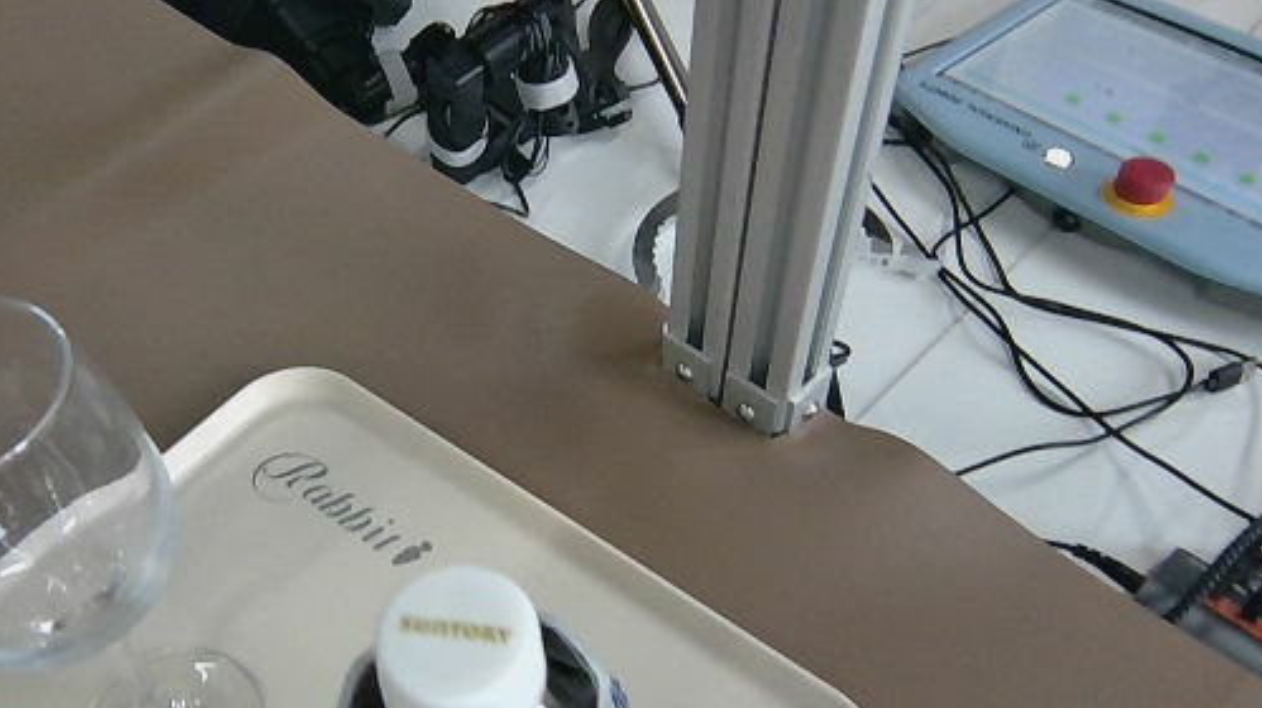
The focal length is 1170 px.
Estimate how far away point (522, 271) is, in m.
0.577
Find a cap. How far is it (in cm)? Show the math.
Location: (461, 668)
Edge pixels: (375, 658), (545, 658)
Size in the image = 545 - 375 = 170 px
Actual size ≈ 3.6 cm
Depth = focal length · actual size / size in the image = 1170 · 3.6 / 170 = 24.8 cm
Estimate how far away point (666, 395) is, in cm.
51.4
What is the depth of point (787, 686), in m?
0.415
